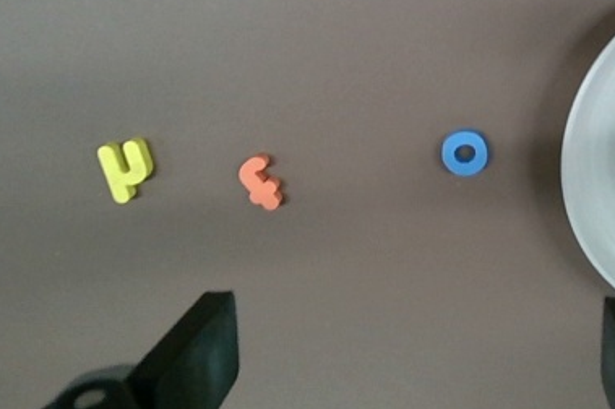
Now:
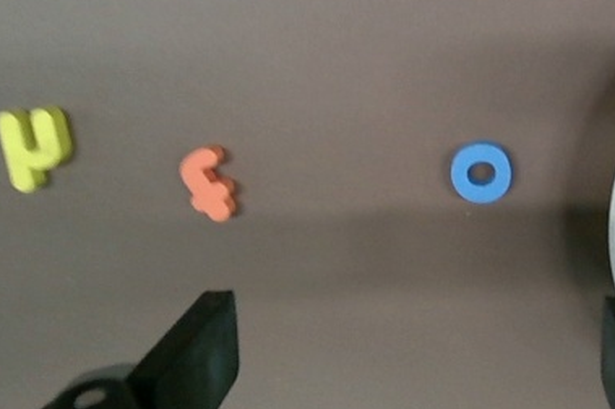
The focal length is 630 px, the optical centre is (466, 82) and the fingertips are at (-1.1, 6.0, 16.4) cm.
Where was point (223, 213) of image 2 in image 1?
[274, 204]
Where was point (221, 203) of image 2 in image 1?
[272, 197]
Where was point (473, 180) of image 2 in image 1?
[459, 159]
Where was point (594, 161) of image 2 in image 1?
[549, 134]
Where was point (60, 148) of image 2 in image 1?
[146, 168]
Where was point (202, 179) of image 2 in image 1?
[256, 180]
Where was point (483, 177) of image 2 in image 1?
[466, 156]
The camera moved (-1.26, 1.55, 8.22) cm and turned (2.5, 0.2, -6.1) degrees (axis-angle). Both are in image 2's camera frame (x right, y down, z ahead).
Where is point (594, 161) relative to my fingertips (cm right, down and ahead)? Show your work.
Same point in image 1: (549, 134)
Lens distortion: small
Corrected for the turn = (549, 134) rotated by (-2.5, -0.2, 6.1) degrees = (540, 170)
Disparity in x = 540 - 594 = -54 px
Pixels from centre = 540 - 466 = 74 px
Depth = (focal length * move right - pixels from centre * move ahead) / disparity = (630 * (-1.26) - 74 * 8.22) / (-54) = (-793.8 - 608.28) / (-54) = -1402.08 / (-54) = 26.0 cm
Right of the camera = (x - centre x) * depth / focal length = (594 - 466) * 26.0 / 630 = 5.3 cm
Down from the camera = (y - centre y) * depth / focal length = (161 - 82) * 26.0 / 630 = 3.3 cm
Offset = (right, down, depth) - fingertips = (5.3, 3.3, 26.0) - (-1.1, 6.0, 16.4) = (6.4, -2.7, 9.6) cm
Would the fingertips close on that exact spot? no
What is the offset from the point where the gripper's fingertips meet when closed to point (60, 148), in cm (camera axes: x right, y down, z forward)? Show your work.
Same point in image 1: (146, 168)
Lens distortion: small
Corrected for the turn = (146, 168) rotated by (-2.5, -0.2, 6.1) degrees = (133, 161)
Disparity in x = 133 - 60 = 73 px
Pixels from centre = 133 - 466 = -333 px
Depth = (focal length * move right - pixels from centre * move ahead) / disparity = (630 * (-1.26) - (-333) * 8.22) / 73 = (-793.8 - (-2737.26)) / 73 = 1943.46 / 73 = 26.6 cm
Right of the camera ~ -17.3 cm
Down from the camera ~ 2.8 cm
Offset = (right, down, depth) - fingertips = (-17.3, 2.8, 26.6) - (-1.1, 6.0, 16.4) = (-16.2, -3.2, 10.2) cm
Would the fingertips close on that exact spot? no
